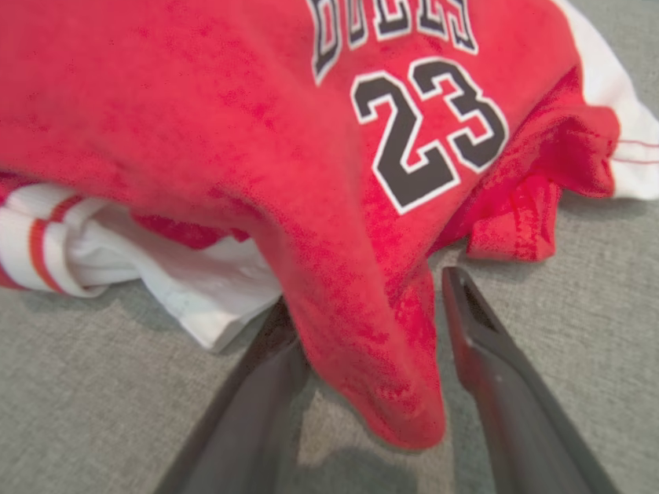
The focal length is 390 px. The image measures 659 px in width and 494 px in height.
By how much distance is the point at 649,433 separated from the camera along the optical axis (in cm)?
7.9

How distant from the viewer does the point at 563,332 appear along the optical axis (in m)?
0.095

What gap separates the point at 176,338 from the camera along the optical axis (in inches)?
4.34

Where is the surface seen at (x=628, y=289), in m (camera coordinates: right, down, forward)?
(0.085, 0.012, 0.098)

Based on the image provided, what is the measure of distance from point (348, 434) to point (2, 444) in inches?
3.36

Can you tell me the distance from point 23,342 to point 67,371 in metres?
0.018

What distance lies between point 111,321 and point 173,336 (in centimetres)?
1.9

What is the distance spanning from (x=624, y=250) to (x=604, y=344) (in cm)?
3.3

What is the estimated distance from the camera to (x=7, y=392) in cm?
11.0

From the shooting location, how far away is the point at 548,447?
0.183ft

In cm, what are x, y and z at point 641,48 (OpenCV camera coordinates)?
(14.7, -9.5, 16.0)

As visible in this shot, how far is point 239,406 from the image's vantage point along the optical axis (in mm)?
73

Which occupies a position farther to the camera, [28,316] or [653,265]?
[28,316]

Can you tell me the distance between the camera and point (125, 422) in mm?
101

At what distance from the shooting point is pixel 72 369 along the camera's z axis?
11.0 centimetres

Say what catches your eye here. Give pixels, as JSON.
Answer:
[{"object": "garment", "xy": [203, 108]}]

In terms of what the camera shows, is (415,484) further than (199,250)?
No
